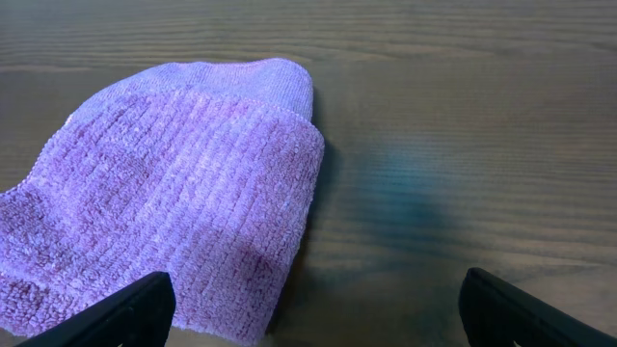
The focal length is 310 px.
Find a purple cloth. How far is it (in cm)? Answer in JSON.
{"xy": [168, 186], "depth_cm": 16.1}
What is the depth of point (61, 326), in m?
0.064
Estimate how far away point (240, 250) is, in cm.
15.1
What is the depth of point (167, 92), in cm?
18.2
